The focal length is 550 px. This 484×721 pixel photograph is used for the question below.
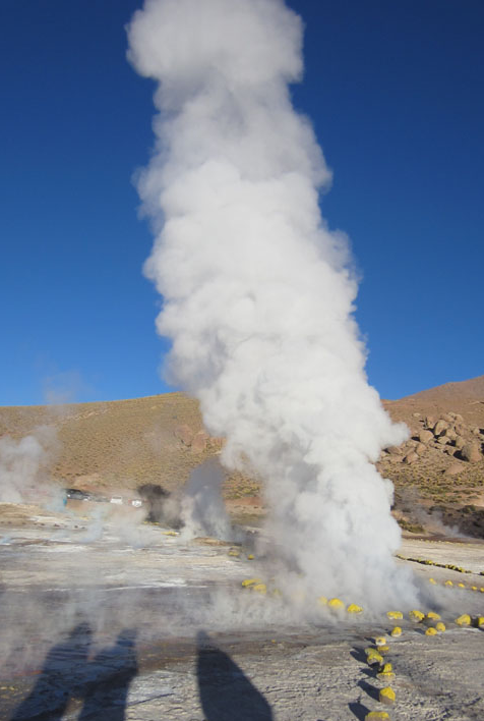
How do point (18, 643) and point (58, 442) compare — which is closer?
point (18, 643)

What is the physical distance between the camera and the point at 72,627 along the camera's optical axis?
8.50 meters

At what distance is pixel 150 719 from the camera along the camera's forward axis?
505 cm

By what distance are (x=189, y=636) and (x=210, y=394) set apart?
9742mm

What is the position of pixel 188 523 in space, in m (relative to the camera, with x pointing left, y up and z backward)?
(2.38, -7.39, -24.35)

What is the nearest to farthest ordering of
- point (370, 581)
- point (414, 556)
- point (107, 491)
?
point (370, 581), point (414, 556), point (107, 491)

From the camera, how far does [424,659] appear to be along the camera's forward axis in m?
7.17

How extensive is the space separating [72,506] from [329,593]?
26192 mm

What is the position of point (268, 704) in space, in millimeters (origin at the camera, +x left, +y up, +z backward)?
(-281, -3622, -5508)

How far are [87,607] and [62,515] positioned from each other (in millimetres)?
20261

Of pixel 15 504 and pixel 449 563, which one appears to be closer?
pixel 449 563

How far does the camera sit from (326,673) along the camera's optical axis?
652 centimetres

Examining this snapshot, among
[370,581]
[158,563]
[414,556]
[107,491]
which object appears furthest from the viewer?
[107,491]

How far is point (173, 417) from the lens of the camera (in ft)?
256

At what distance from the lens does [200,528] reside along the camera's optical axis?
24.1 meters

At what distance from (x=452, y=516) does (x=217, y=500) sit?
48.8ft

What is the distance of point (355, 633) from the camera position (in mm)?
8517

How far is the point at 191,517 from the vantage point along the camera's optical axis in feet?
81.1

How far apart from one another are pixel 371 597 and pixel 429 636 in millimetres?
2655

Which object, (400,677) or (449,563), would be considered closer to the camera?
(400,677)

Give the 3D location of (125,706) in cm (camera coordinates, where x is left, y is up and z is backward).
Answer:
(118, -349, -534)

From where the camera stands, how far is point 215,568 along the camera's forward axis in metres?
14.7

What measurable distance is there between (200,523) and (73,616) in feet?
50.7
